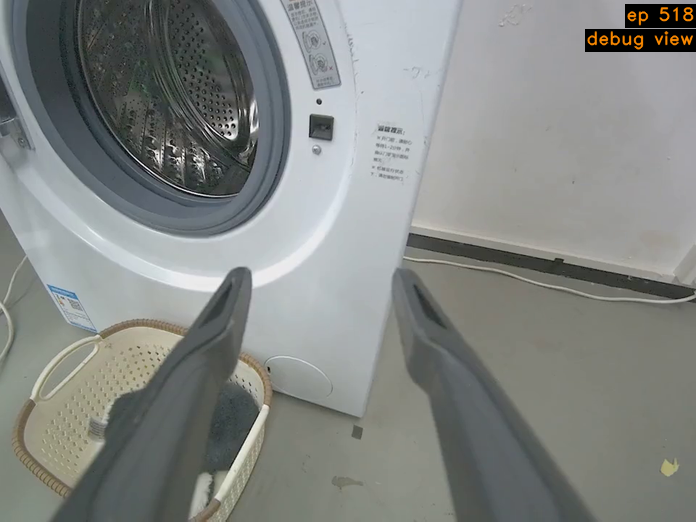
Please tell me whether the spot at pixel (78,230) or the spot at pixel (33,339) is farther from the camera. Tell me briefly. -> I'd go with the spot at pixel (33,339).
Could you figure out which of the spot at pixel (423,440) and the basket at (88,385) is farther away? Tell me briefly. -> That's the spot at pixel (423,440).
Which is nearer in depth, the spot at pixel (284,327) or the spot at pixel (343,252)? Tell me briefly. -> The spot at pixel (343,252), it seems.
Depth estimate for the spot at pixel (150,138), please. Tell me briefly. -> Maybe 530 mm.
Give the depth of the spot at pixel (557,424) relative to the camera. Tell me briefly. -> It's about 641 mm away.
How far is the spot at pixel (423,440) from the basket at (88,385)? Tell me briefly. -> Approximately 535 mm.
